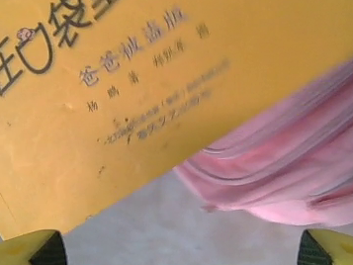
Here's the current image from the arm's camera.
distance from pixel [215, 183] to the yellow book at [111, 9] - 292 millimetres.
distance from pixel [71, 32] to pixel [323, 161] - 268 millimetres.
distance from pixel [153, 123] to pixel [79, 195] - 36 millimetres.
distance from pixel [331, 211] to pixel [328, 252] - 282 millimetres.
